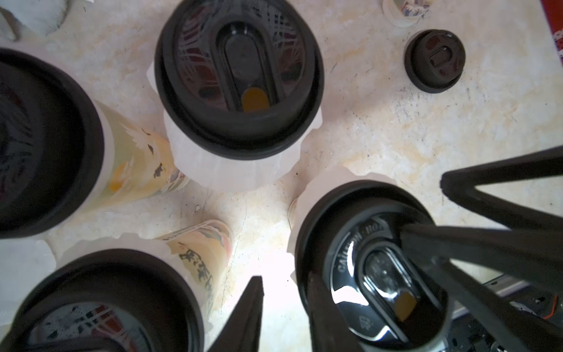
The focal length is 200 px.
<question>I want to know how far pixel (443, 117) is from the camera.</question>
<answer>I'd estimate 0.306 m.</answer>
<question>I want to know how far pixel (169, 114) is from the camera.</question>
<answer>I'd estimate 0.098 m.</answer>
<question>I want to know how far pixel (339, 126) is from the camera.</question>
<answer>I'd estimate 0.293 m.</answer>
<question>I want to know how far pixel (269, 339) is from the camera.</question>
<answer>I'd estimate 0.274 m.</answer>
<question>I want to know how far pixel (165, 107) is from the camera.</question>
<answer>I'd estimate 0.098 m.</answer>
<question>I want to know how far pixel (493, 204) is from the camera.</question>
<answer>I'd estimate 0.109 m.</answer>
